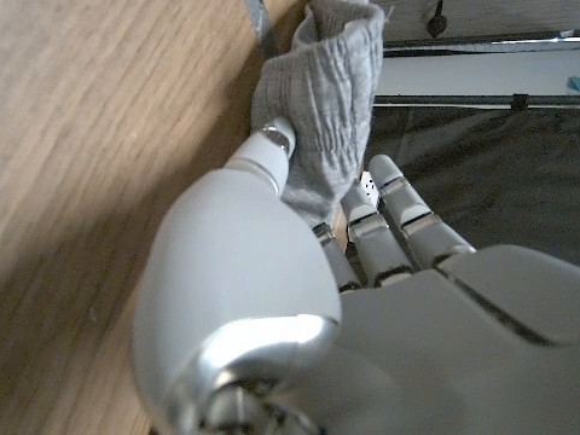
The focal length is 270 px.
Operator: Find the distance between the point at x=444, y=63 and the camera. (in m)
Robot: Depth: 1.343 m.
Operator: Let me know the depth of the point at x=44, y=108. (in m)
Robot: Roughly 0.074 m from the viewpoint.
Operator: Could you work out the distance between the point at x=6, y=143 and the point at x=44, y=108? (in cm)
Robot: The distance is about 1.3 cm.
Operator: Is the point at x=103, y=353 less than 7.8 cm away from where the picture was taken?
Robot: no
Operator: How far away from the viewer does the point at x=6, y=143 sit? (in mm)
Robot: 67 mm, roughly.
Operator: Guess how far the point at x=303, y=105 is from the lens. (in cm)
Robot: About 12.5 cm from the camera.
